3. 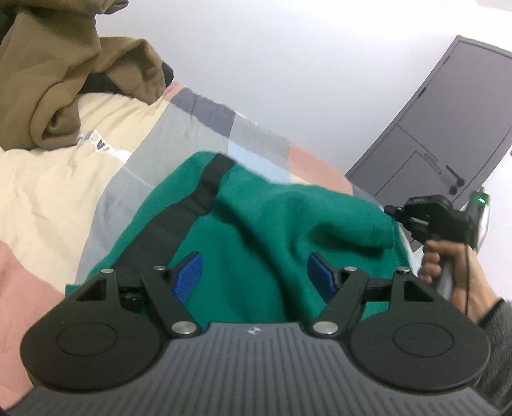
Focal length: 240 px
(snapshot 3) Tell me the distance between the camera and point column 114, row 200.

25.1 cm

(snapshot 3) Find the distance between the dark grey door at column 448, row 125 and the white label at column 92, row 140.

169.1 cm

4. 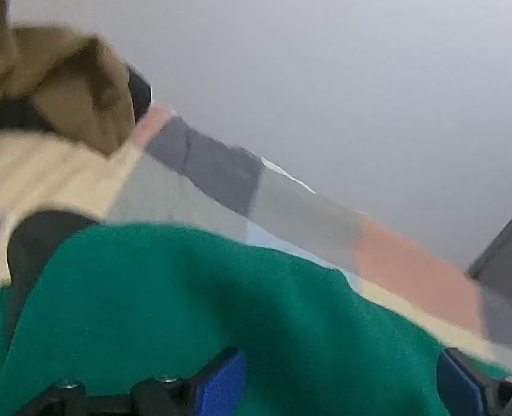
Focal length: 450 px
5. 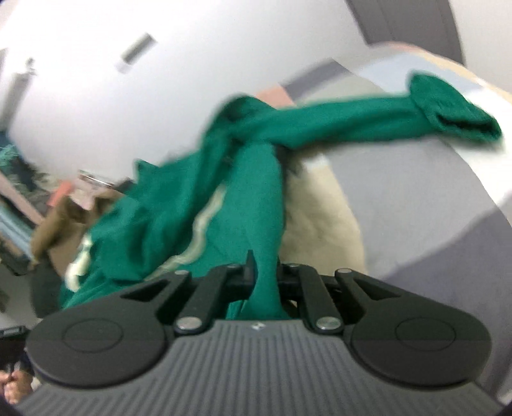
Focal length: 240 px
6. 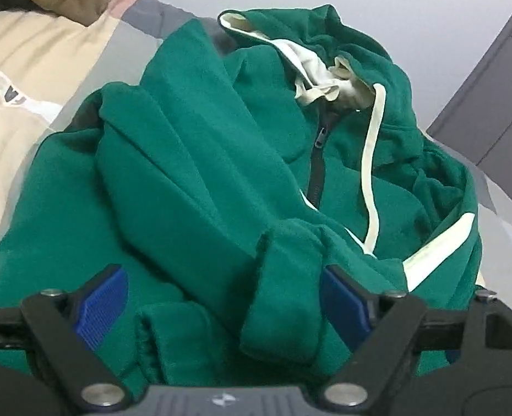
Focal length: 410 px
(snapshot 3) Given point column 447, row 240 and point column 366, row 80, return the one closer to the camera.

point column 447, row 240

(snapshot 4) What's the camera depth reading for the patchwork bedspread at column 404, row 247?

67.3 cm

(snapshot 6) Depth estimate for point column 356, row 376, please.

7.0 cm

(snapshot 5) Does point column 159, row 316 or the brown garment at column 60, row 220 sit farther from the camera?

the brown garment at column 60, row 220

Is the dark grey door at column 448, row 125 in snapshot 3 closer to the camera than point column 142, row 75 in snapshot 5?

yep

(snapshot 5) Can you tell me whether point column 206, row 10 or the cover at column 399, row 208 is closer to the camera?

the cover at column 399, row 208

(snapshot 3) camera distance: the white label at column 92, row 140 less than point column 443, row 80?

yep

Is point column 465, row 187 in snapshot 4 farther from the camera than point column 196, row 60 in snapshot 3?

yep

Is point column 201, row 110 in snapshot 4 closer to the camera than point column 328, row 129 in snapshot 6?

nope

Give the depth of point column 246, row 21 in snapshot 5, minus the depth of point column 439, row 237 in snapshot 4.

-59.6 cm

